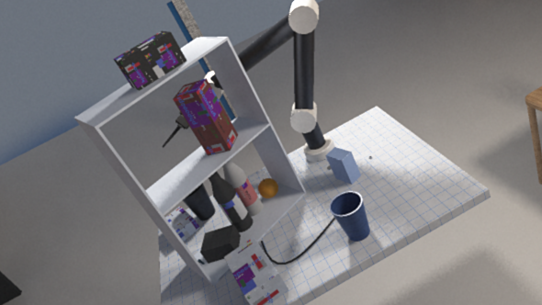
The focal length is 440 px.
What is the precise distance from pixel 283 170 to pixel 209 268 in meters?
0.346

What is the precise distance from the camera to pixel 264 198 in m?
1.384

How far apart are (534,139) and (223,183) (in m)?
1.366

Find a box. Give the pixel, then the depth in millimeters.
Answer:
(151,60), 996 millimeters

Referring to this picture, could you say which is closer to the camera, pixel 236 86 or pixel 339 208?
pixel 339 208

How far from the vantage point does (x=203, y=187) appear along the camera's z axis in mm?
1397

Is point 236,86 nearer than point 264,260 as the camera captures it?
No

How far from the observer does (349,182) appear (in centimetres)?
126.9

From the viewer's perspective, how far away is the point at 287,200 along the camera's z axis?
132.6cm

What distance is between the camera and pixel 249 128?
4.001 feet

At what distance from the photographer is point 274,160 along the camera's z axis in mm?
1330

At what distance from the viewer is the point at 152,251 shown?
9.151ft

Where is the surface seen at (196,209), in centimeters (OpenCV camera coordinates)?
(-23.4, 17.8, 140.5)

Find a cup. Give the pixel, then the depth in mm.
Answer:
(200, 203), 1394 mm

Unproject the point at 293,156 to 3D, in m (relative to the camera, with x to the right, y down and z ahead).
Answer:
(0.077, 0.014, 1.515)

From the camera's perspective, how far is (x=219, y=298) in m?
1.143

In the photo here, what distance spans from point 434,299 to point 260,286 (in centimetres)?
100.2

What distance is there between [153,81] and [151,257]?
1960 mm
